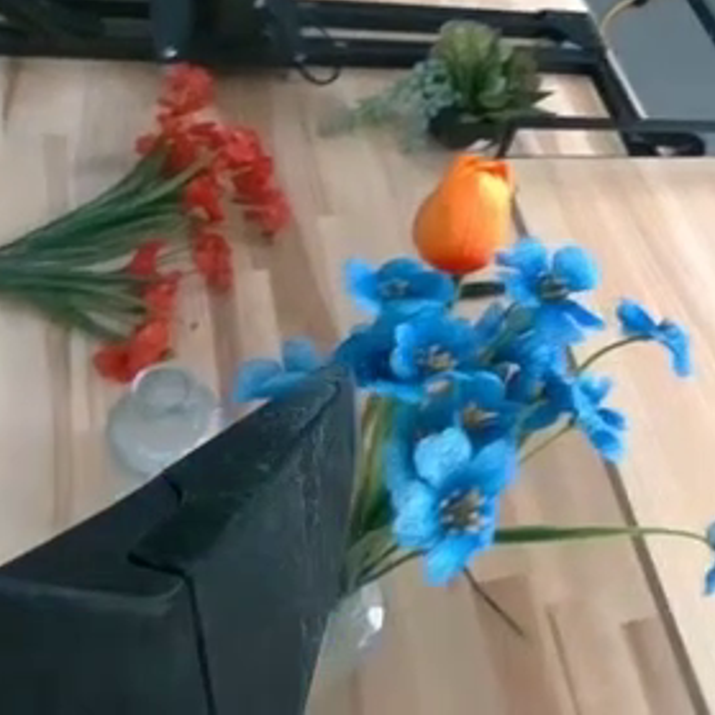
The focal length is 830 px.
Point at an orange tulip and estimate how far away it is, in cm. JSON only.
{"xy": [465, 213], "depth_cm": 28.5}
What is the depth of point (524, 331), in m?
0.25
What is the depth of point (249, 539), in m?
0.07
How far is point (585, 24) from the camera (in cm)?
88.5
